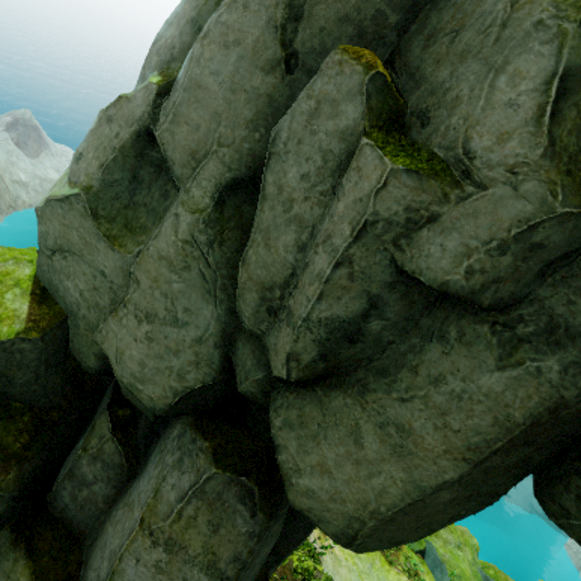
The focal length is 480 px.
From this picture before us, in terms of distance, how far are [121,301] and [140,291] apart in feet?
3.20

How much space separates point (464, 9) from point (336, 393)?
13.5 ft

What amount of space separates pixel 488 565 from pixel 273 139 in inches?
1034

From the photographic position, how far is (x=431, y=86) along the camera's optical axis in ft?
15.0

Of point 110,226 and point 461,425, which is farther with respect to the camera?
point 110,226

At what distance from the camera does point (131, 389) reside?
24.6 feet

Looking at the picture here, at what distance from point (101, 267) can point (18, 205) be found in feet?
130

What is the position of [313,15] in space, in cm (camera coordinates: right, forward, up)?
(25, 514, 305)

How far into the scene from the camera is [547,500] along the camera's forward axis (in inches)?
227

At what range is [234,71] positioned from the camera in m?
5.40

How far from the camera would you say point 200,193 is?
19.7ft

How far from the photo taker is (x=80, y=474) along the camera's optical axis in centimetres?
910

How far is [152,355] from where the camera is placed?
7.05m

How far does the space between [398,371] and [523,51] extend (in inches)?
122

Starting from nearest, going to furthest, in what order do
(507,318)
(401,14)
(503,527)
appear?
(507,318) → (401,14) → (503,527)

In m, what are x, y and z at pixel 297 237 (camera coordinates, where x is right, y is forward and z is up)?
(0.05, 5.29, 0.60)

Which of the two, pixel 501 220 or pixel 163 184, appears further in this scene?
pixel 163 184

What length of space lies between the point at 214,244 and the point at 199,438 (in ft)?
10.5

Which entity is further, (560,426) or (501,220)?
(560,426)

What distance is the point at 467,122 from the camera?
414 centimetres

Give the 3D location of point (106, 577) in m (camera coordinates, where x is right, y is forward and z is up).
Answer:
(-3.06, 8.04, -4.65)

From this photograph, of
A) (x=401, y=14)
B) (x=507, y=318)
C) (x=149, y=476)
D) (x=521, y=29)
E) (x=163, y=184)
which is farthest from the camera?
(x=149, y=476)

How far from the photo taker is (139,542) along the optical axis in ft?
25.3
